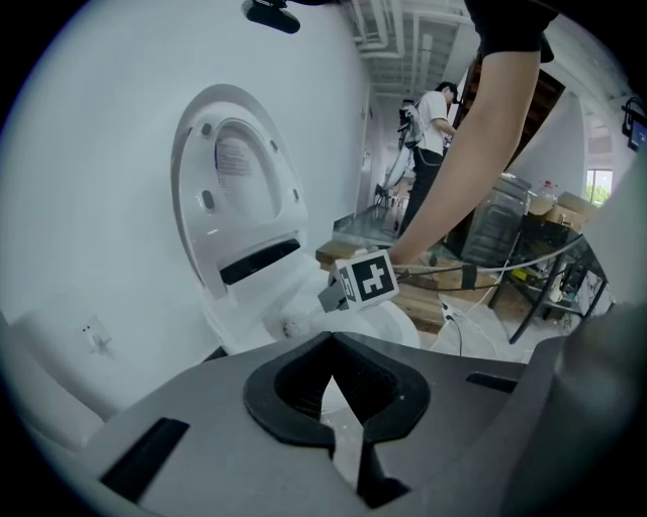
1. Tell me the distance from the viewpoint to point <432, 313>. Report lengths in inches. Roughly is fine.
That's 32 inches.
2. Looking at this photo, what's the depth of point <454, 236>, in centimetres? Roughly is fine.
Approximately 136 centimetres.
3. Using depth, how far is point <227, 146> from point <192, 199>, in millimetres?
Best guess: 243 millimetres.
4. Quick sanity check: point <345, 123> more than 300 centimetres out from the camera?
No.
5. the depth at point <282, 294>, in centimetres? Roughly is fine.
That's 42 centimetres.
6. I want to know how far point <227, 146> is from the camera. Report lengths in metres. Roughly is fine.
Around 0.34 metres.
